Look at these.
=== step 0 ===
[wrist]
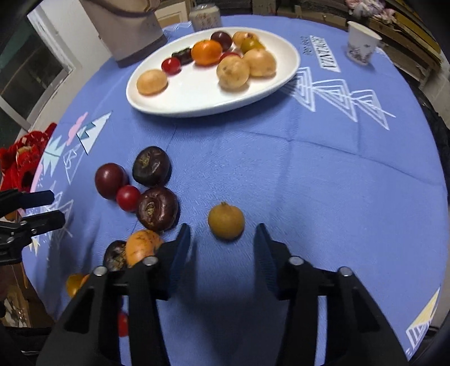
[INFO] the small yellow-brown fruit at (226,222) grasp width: 3 centimetres
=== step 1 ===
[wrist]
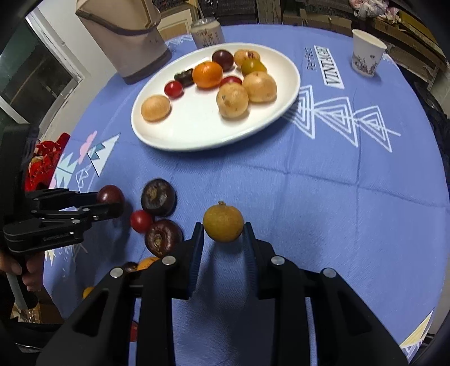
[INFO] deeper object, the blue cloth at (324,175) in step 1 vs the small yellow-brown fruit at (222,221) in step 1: the blue cloth
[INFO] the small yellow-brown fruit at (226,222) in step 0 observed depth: 12 centimetres
